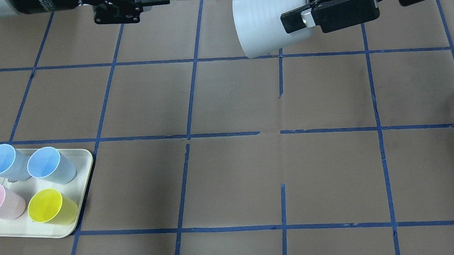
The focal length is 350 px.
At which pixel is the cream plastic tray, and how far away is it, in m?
(18, 193), 0.848 m
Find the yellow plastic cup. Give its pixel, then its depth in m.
(47, 205), 0.800 m
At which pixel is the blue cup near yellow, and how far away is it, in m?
(45, 162), 0.838 m
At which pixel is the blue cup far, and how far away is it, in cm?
(1, 160), 84.3 cm
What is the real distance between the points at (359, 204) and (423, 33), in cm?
53.9
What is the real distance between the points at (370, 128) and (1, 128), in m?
0.988
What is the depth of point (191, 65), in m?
0.986
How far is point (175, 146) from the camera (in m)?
0.885
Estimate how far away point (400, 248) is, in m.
0.752
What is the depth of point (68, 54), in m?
1.033
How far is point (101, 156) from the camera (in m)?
0.877
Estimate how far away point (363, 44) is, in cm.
98.6
